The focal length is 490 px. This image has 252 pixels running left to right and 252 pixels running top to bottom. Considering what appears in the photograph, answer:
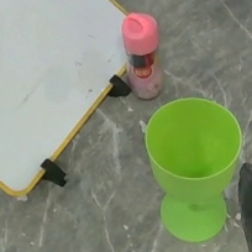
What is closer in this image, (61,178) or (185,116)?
(185,116)

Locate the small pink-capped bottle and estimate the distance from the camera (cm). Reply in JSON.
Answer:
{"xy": [142, 54], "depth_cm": 57.6}

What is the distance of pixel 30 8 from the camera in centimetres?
62.4

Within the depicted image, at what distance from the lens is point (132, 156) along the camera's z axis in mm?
611

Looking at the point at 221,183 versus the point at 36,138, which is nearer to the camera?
the point at 221,183

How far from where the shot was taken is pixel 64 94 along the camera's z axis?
24.32 inches

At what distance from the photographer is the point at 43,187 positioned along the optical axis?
602 millimetres

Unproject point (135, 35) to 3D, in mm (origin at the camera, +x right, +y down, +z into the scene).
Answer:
(10, -104, 554)

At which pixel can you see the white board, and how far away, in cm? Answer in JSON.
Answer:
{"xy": [9, 63], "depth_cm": 59.9}

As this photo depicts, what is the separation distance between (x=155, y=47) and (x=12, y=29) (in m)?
0.185

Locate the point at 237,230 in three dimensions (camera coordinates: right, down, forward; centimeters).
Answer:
(12.4, 11.6, 54.4)

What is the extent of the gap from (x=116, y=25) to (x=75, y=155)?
189 millimetres

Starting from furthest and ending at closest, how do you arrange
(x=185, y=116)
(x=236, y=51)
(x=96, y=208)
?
(x=236, y=51)
(x=96, y=208)
(x=185, y=116)

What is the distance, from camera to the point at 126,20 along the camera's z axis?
1.844 feet

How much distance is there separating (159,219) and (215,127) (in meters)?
0.152

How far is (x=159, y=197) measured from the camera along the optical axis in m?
0.577

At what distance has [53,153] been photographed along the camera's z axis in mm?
596

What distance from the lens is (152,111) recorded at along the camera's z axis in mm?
645

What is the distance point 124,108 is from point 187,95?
0.086 meters
